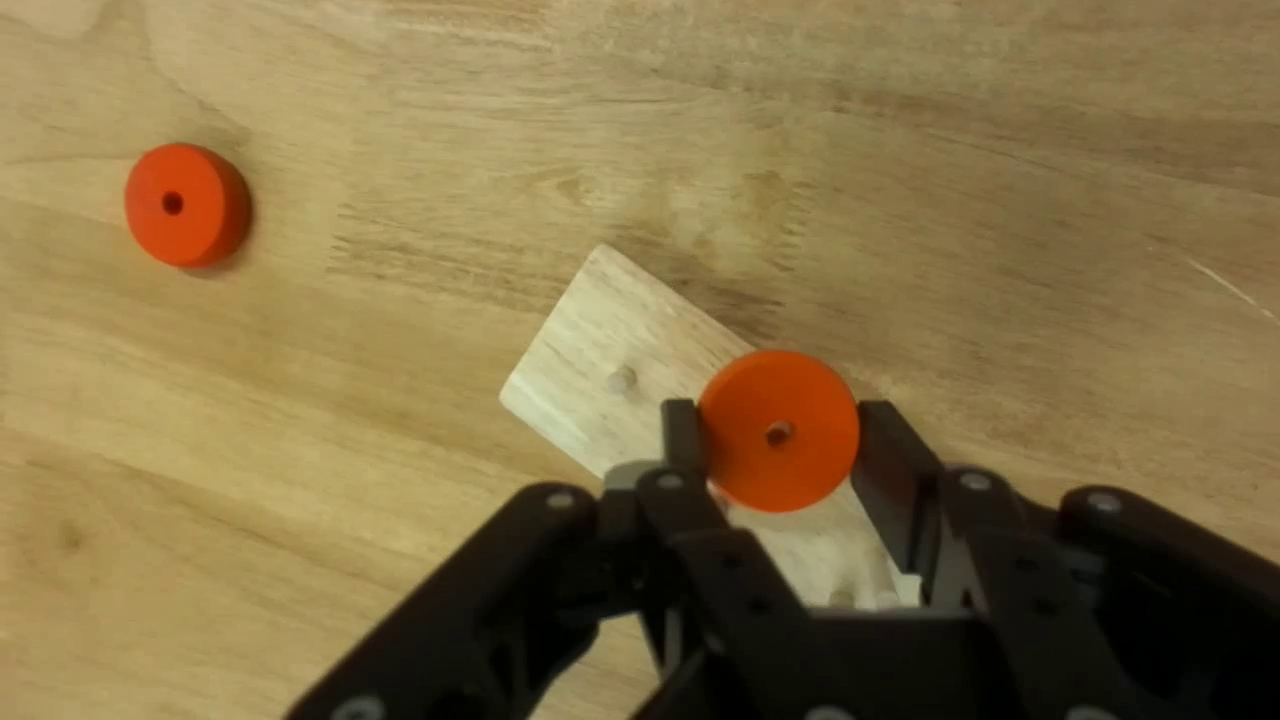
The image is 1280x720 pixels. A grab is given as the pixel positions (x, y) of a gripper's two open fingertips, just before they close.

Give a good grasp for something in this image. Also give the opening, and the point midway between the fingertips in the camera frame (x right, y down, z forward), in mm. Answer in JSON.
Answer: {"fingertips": [[186, 301], [206, 112]], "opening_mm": 59, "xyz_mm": [-140, -49, 230]}

